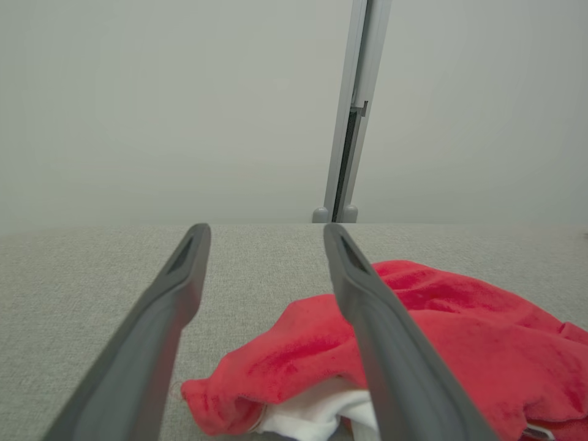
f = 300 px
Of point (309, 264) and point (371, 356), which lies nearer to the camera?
point (371, 356)
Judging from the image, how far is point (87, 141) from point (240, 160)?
32.9 centimetres
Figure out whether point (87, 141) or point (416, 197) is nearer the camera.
point (87, 141)
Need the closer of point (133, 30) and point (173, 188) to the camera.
point (133, 30)
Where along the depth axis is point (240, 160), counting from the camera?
68.7 centimetres
